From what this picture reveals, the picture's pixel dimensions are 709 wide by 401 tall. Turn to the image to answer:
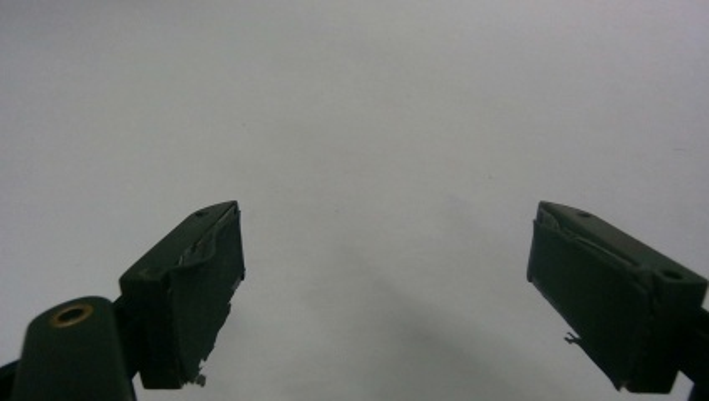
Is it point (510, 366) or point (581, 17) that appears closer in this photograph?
point (510, 366)

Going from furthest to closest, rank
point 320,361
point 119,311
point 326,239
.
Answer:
point 326,239 > point 320,361 > point 119,311

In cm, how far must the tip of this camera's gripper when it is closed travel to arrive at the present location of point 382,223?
3.9

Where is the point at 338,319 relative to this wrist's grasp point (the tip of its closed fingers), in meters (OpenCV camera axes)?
(-0.014, 0.036, 0.017)

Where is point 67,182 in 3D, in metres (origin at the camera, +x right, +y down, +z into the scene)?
(-0.114, -0.007, 0.144)

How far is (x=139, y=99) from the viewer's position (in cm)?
16.9

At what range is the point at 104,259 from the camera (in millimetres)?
130

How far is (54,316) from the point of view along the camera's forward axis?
6.1 centimetres

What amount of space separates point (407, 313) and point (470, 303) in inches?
1.00

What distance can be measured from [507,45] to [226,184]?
0.624 ft

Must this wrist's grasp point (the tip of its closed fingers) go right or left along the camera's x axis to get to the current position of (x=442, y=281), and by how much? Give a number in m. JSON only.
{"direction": "right", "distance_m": 0.025}

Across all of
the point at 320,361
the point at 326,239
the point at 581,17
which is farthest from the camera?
the point at 581,17

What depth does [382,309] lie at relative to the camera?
0.13m

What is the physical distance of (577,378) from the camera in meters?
0.13

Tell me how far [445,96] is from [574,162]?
0.241 ft

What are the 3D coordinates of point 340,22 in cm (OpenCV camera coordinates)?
(-0.8, -10.7, 21.7)

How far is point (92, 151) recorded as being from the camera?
152 mm

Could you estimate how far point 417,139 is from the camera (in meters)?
0.18

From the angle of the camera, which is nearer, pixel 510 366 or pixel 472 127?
pixel 510 366

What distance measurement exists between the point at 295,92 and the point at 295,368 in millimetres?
127

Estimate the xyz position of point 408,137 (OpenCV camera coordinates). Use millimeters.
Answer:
(27, -30, 177)

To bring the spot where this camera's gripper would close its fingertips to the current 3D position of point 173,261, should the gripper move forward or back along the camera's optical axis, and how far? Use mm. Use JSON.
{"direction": "back", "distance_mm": 45}

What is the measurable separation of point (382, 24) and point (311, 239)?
150mm

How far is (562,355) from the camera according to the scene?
132 millimetres

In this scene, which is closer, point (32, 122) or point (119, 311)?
point (119, 311)

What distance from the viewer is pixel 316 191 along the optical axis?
155mm

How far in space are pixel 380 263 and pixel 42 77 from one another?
17.8 centimetres
